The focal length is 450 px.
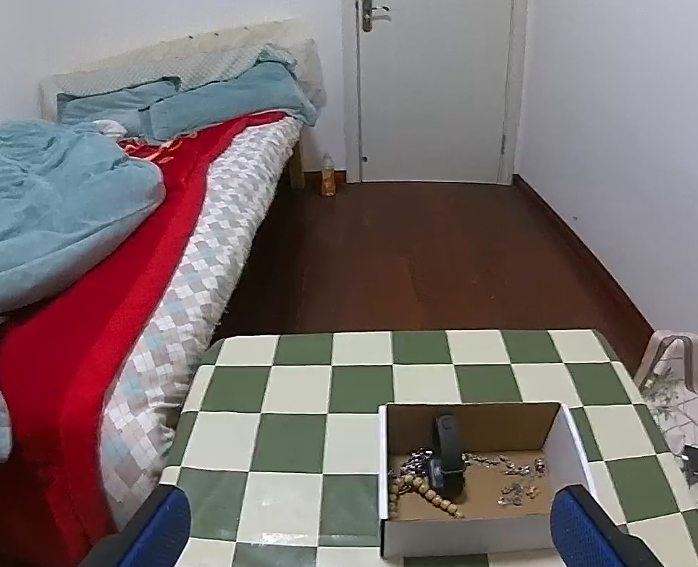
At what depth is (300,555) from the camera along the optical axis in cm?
32.4

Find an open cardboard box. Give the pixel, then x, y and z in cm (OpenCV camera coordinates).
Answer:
[473, 530], at (9.5, 18.4, 28.8)

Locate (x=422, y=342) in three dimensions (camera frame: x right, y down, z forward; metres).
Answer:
(0.095, 0.076, 0.563)

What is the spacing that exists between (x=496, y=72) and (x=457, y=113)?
0.314 m

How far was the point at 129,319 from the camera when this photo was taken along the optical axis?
0.562 metres

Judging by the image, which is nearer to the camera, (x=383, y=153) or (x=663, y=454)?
(x=663, y=454)

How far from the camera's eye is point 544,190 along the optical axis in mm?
1996

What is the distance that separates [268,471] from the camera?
401 millimetres

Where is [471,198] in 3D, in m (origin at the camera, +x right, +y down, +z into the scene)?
(0.629, -0.458, 2.234)

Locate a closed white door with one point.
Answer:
[432,26]

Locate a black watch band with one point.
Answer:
[450, 455]

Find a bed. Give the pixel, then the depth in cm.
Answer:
(24, 300), 54.8 cm

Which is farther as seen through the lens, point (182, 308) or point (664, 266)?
point (664, 266)

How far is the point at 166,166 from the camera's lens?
1.265 meters

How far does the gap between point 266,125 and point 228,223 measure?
0.856 metres

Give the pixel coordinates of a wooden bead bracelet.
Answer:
[426, 495]

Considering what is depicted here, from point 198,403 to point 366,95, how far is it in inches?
79.46

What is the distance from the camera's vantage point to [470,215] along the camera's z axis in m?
2.028

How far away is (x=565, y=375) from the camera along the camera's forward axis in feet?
1.639

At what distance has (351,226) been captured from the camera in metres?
1.930

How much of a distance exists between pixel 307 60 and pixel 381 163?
0.694 metres

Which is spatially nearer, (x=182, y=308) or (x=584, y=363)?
(x=584, y=363)
